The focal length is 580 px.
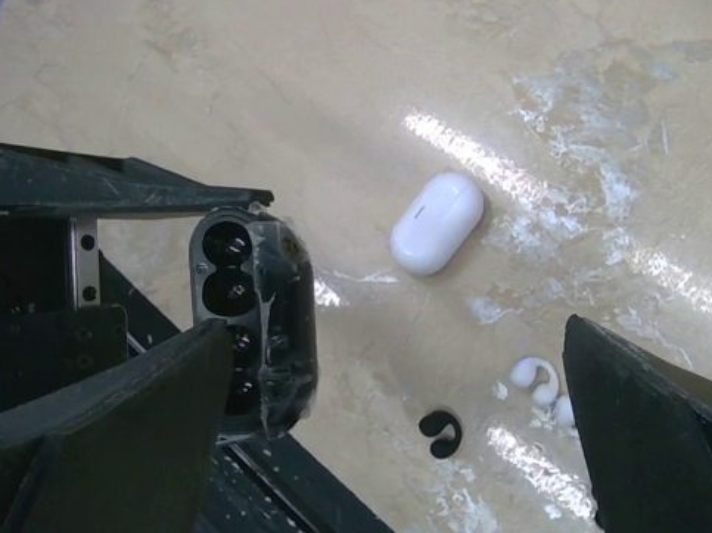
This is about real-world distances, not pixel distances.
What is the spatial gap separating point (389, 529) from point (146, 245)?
273 mm

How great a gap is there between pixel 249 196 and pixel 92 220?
0.088 m

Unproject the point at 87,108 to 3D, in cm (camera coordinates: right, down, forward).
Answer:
(-22.5, -13.4, 50.3)

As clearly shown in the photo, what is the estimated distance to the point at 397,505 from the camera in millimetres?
348

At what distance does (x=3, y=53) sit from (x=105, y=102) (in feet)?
0.494

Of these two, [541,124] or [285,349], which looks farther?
[541,124]

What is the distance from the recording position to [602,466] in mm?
116

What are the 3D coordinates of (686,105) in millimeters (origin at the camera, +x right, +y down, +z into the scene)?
(182, -89, 304)

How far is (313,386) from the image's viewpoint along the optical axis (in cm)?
16.6

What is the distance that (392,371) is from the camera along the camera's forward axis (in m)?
0.359

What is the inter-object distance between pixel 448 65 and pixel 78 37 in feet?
1.131

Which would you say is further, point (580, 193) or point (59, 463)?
point (580, 193)

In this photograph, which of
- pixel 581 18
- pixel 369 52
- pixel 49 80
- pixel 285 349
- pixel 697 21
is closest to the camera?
pixel 285 349

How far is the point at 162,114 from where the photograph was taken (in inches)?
18.34

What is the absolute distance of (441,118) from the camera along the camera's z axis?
1.198 feet

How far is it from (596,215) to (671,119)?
0.067 meters

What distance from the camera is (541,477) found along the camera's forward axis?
0.314 meters

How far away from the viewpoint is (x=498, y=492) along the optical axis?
323mm

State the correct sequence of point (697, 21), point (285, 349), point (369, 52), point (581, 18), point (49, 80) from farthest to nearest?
point (49, 80) > point (369, 52) > point (581, 18) > point (697, 21) > point (285, 349)

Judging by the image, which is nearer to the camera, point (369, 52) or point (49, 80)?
point (369, 52)

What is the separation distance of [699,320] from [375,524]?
22.0 cm

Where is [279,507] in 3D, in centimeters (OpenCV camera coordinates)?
(-4.9, 15.6, 38.0)

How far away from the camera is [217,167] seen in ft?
1.432
